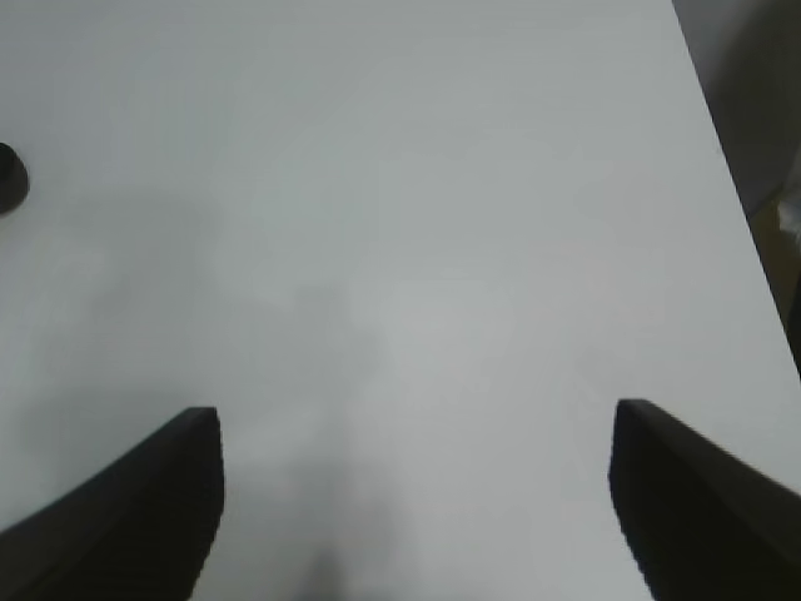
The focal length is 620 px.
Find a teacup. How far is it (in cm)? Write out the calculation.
Position in the image: (6, 175)
Endpoints: (15, 152), (15, 209)
Apparent span = 209 - 152 = 57 px
True span ≈ 3.7 cm
Depth = focal length · true span / apparent span = 620 · 3.7 / 57 = 40.2 cm
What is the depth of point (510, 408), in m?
0.364
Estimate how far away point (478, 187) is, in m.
0.435
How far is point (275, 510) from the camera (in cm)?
33.7
